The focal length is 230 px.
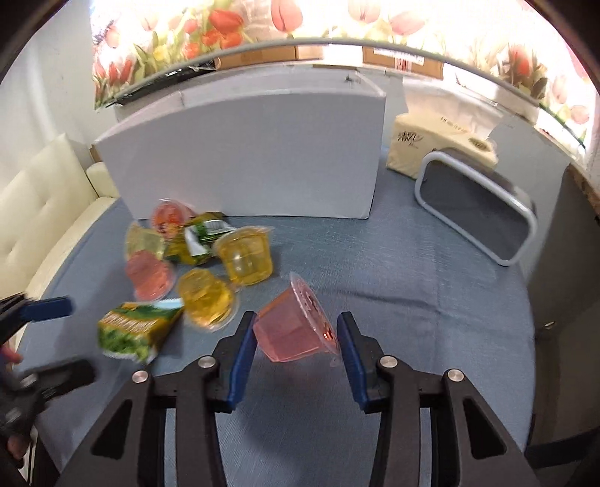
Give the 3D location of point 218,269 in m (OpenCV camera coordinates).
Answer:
(-0.065, 0.009, 0.187)

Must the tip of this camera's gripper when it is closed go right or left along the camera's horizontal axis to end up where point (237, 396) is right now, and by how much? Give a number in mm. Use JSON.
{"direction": "left", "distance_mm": 22}

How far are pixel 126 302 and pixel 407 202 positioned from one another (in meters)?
0.304

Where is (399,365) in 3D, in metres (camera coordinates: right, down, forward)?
(0.038, 0.039, 0.072)

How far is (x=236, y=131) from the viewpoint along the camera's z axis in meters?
0.155

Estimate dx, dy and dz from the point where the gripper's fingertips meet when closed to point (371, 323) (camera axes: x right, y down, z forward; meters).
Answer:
(0.051, 0.008, 0.021)

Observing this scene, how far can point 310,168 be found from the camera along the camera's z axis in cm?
17.8

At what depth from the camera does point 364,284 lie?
170mm

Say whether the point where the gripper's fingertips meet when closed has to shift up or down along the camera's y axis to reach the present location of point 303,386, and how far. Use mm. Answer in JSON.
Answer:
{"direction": "down", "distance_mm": 42}

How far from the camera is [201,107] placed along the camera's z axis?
0.138 m

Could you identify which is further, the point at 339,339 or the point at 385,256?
the point at 385,256

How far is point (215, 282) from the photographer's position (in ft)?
0.493

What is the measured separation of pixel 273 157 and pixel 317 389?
0.171m

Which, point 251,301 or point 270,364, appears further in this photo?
point 251,301

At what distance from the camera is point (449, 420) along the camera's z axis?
45 millimetres

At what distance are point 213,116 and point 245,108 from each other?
2.6 centimetres

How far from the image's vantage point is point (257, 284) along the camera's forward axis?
0.579 ft

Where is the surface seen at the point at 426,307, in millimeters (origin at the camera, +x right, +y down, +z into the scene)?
(99, 37, 152)

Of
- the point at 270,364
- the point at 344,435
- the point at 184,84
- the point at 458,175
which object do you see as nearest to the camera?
the point at 344,435

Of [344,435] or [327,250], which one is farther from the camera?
[327,250]

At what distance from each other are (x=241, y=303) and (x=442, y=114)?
0.999 ft

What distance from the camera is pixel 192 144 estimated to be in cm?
16.4

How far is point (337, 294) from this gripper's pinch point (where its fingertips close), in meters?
0.049

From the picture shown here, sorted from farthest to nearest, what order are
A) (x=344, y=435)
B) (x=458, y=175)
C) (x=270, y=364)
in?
(x=458, y=175), (x=270, y=364), (x=344, y=435)

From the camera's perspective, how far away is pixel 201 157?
17.5cm

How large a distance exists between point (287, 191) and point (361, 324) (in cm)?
12.8

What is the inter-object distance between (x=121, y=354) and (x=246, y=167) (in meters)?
0.175
